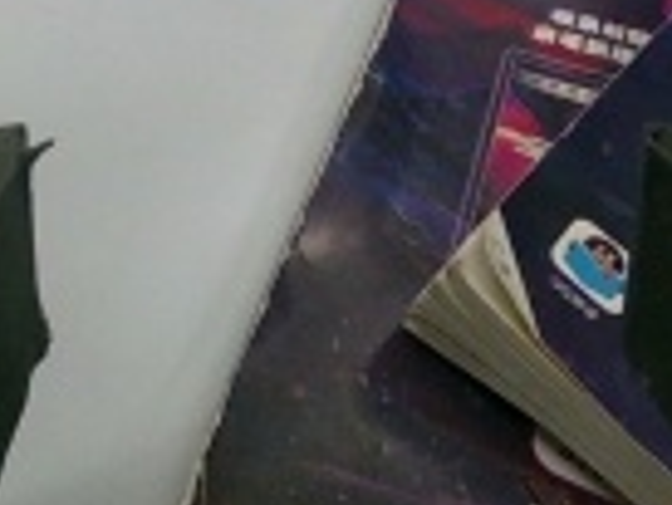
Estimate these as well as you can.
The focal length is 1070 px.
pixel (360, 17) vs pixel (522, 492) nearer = Pixel (522, 492)
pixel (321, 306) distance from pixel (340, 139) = 3.3 cm
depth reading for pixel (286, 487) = 13.5 cm
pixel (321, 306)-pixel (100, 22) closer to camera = Pixel (321, 306)
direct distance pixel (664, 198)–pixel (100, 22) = 12.0 cm
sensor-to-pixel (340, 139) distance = 17.6 cm
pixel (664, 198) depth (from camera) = 9.8 cm
